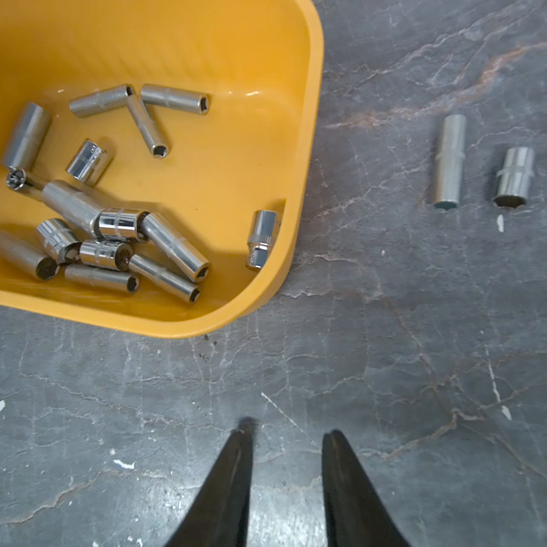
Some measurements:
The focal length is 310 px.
In order to align with the long slim socket at <178, 286>, should the arm translate left or right?
(A) right (B) left
(B)
how far up or down should you move the gripper, in its own frame, to line up on the thin socket at <17, 251>? Roughly is fine.
Up by 11 mm
How far in front of the end effector tip, along its axis, is the thin socket at <17, 251>?
(A) 119 mm (B) 63 mm (C) 226 mm (D) 33 mm
(A)
Where is the thin socket at <17, 251> left-right relative to the gripper fingers, and how far?
(A) left by 176 mm (B) right by 176 mm
(A)
